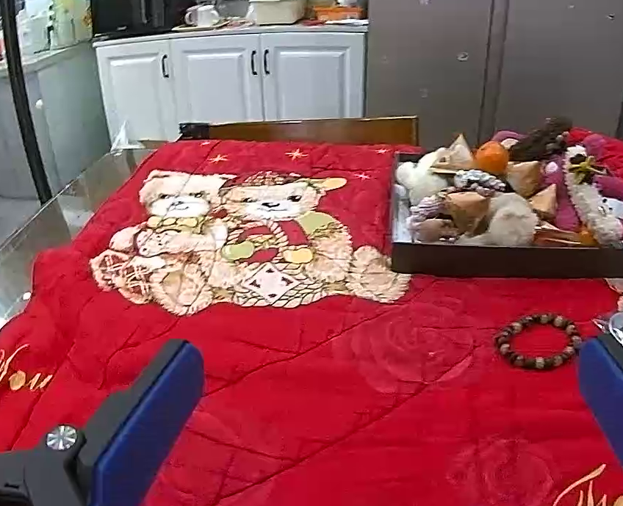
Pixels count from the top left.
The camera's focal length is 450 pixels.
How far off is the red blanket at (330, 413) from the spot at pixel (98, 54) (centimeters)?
~218.3 centimeters
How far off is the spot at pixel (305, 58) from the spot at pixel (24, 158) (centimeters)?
~152.5 centimeters
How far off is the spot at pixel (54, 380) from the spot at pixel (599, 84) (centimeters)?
~158.8 centimeters
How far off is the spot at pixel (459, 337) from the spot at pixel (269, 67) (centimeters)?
~169.9 centimeters
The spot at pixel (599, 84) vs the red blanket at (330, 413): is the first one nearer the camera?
No
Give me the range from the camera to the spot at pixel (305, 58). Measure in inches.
~69.1 inches
